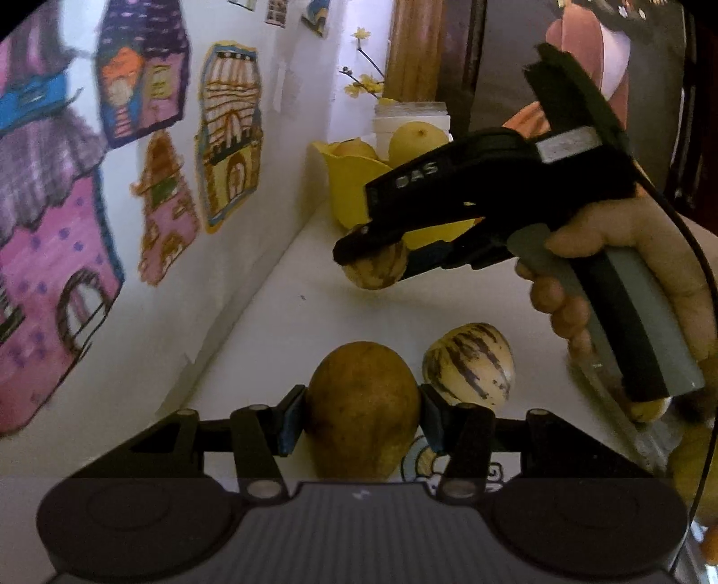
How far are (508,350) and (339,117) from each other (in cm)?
36.4

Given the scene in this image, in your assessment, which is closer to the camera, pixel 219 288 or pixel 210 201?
pixel 210 201

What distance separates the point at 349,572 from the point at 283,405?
0.267ft

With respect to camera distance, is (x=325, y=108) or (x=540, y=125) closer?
(x=325, y=108)

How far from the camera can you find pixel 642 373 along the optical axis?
110mm

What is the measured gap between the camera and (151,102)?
86mm

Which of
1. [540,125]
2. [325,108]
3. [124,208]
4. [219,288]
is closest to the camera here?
[124,208]

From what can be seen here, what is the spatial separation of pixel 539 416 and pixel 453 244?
0.168 m

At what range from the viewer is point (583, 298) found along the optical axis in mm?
135

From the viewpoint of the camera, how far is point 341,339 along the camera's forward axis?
224mm

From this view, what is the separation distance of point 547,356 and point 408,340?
118 mm

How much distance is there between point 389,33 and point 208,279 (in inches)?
16.84

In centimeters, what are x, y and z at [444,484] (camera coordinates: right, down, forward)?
(1.7, 3.6, 6.1)

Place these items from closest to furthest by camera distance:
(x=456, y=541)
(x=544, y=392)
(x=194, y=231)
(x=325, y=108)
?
(x=456, y=541), (x=194, y=231), (x=544, y=392), (x=325, y=108)

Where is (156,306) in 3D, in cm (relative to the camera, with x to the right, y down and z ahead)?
(-8.3, -0.2, 11.6)

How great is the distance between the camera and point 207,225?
150 millimetres

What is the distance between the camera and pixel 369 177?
289mm

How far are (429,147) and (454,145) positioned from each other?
0.133 meters

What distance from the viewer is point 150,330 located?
11.2cm

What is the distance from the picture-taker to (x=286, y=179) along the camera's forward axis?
0.274 meters

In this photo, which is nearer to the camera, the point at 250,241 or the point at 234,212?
the point at 234,212

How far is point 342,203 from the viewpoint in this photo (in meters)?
0.334

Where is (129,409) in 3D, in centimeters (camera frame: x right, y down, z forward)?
(-8.7, 3.7, 9.9)
